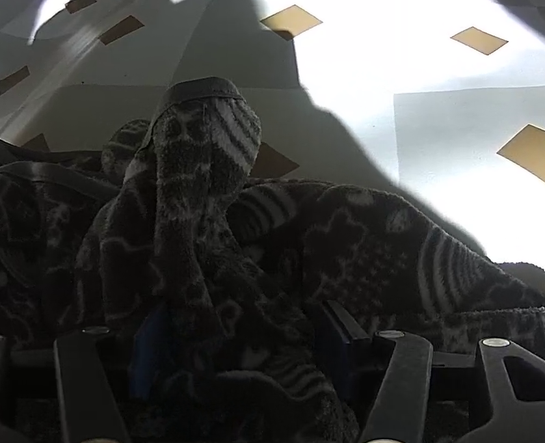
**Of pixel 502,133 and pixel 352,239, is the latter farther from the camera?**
no

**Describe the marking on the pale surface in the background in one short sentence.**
The pale surface has scattered brown diamond shapes.

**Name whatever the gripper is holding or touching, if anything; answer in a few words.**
possibly touching the dark patterned fabric

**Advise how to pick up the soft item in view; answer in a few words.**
pinch a raised fold and lift gently

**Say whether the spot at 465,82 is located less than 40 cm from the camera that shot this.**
yes

